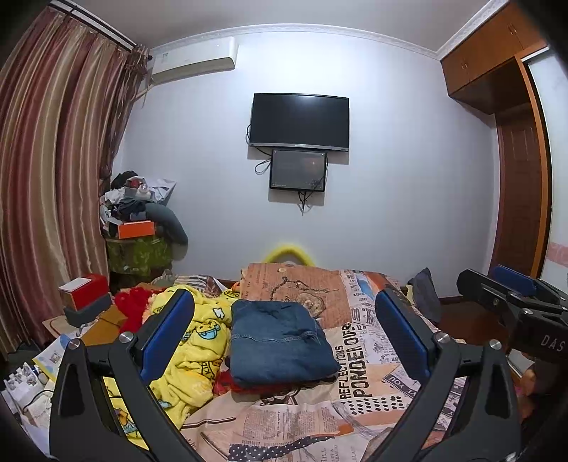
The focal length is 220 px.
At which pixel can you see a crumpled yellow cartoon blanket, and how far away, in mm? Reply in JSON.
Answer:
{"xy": [195, 352], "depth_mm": 437}

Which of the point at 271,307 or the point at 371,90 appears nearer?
the point at 271,307

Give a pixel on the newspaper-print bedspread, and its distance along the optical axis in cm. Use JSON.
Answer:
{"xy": [355, 384], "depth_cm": 37.2}

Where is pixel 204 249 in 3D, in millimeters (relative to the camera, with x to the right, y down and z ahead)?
(-650, 167, 1694)

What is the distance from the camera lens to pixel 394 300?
4.00 inches

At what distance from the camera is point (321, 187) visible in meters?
1.475

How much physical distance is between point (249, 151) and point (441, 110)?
173.8 centimetres

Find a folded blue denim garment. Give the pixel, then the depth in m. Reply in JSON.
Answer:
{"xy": [279, 341], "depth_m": 0.473}

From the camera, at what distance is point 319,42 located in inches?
52.59

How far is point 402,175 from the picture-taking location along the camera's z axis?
148.8 centimetres

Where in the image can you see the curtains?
[46,178]

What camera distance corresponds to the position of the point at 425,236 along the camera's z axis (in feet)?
5.081

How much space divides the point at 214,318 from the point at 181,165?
4.732ft

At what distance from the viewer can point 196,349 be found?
448 millimetres

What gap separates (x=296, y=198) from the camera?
1579 mm

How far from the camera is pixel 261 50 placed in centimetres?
138.5

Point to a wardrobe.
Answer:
(482, 56)

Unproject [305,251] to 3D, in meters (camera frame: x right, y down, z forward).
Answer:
(0.160, 0.171, 1.640)

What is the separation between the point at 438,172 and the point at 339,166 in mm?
890

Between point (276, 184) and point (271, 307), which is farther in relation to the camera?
point (276, 184)

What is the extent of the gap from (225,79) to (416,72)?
1.684 metres

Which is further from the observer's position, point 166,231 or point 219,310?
point 166,231
